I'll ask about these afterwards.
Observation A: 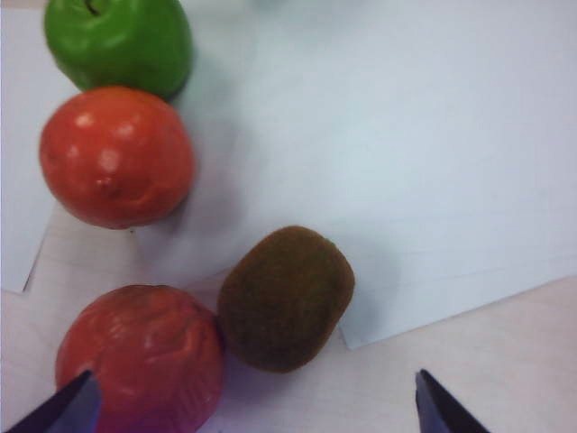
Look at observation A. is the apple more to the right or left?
left
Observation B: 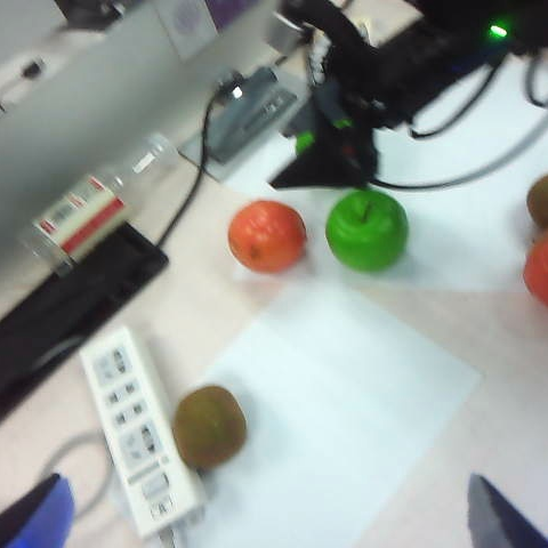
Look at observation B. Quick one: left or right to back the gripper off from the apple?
left
